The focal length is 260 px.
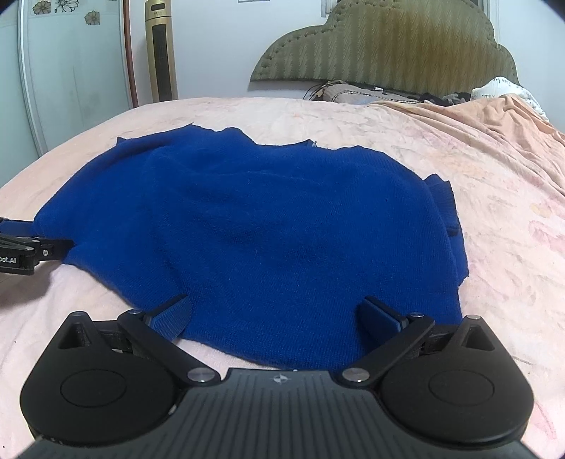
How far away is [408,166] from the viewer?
0.305 metres

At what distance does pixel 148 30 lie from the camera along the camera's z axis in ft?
2.777

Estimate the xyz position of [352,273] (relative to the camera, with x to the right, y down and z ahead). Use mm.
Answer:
(44, 23, 153)

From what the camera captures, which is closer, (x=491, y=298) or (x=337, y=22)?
(x=491, y=298)

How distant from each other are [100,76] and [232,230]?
1420 millimetres

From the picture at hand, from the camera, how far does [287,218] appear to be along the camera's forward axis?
0.584 ft

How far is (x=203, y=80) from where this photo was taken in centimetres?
125.8

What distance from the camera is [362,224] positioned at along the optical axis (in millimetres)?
173

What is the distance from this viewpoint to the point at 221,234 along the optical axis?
177 mm

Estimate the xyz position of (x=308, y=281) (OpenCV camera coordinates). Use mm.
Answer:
(17, 27, 154)

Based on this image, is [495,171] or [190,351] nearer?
[190,351]

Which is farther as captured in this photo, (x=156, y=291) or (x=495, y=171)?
(x=495, y=171)

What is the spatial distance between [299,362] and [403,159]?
12.24 inches

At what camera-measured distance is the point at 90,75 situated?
847 millimetres

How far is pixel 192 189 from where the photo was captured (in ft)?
0.708

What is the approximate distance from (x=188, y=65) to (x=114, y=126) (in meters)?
0.981

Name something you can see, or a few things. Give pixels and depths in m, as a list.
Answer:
- blue sweater [282, 226]: 0.174 m
- headboard [406, 46]: 1.050 m

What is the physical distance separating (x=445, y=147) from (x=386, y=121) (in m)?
0.154
